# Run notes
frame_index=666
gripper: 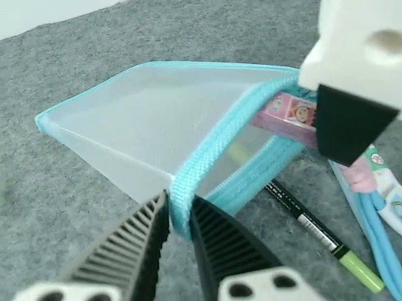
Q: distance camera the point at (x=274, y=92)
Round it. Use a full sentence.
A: The range from the camera to the point at (x=274, y=92) is 14 cm.
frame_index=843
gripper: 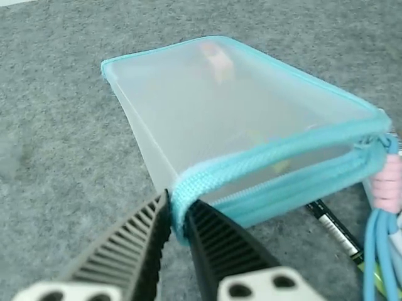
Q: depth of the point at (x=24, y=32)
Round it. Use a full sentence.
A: Relative to the camera, the point at (x=24, y=32) sits at a depth of 33 cm.
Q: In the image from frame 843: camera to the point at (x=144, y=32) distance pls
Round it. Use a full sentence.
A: Looking through the camera, the point at (x=144, y=32) is about 31 cm away.
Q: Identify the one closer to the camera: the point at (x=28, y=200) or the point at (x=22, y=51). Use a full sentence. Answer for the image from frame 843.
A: When the point at (x=28, y=200) and the point at (x=22, y=51) are compared by distance to the camera, the closer is the point at (x=28, y=200).
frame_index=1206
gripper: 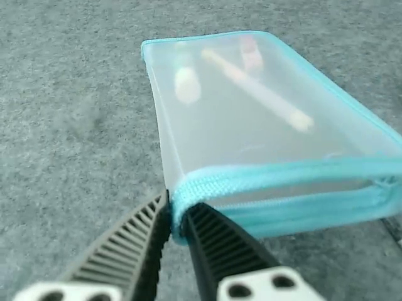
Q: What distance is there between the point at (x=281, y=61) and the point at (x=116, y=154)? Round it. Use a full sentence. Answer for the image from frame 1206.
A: Measured in 3D, the distance from the point at (x=281, y=61) to the point at (x=116, y=154) is 16 cm.
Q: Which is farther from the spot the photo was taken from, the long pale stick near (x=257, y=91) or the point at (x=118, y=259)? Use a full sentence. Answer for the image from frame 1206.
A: Of the pair the long pale stick near (x=257, y=91) and the point at (x=118, y=259), the one farther out is the long pale stick near (x=257, y=91).
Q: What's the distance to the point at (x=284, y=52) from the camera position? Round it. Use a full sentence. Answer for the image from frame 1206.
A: The point at (x=284, y=52) lies at roughly 25 cm from the camera.
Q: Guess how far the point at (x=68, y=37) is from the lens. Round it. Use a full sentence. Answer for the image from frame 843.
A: Relative to the camera, the point at (x=68, y=37) sits at a depth of 32 cm.
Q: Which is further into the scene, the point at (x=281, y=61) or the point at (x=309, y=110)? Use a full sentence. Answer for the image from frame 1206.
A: For the point at (x=281, y=61) versus the point at (x=309, y=110), the deeper object is the point at (x=281, y=61).
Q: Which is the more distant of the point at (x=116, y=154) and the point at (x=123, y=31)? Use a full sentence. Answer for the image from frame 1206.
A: Between the point at (x=116, y=154) and the point at (x=123, y=31), the greater distance from the camera belongs to the point at (x=123, y=31).
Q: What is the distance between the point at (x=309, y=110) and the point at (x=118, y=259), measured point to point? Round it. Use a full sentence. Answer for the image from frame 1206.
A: The vector from the point at (x=309, y=110) to the point at (x=118, y=259) has a length of 17 cm.
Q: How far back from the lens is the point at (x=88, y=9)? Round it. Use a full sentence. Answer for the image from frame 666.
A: The distance between the lens and the point at (x=88, y=9) is 37 cm.
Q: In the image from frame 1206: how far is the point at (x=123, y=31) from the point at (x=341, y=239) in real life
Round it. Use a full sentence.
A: The segment joining the point at (x=341, y=239) and the point at (x=123, y=31) has a length of 28 cm.
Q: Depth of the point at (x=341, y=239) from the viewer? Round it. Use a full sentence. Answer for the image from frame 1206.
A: Measured from the camera, the point at (x=341, y=239) is 18 cm away.
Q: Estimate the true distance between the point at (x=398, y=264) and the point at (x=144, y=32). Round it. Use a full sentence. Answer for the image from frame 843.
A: The actual distance between the point at (x=398, y=264) and the point at (x=144, y=32) is close to 30 cm.
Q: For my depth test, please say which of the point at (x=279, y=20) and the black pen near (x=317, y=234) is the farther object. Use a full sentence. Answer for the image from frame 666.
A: Of the point at (x=279, y=20) and the black pen near (x=317, y=234), the one sitting further away is the point at (x=279, y=20).
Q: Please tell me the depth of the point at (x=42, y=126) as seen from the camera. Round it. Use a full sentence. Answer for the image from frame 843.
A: The camera sees the point at (x=42, y=126) at a depth of 25 cm.
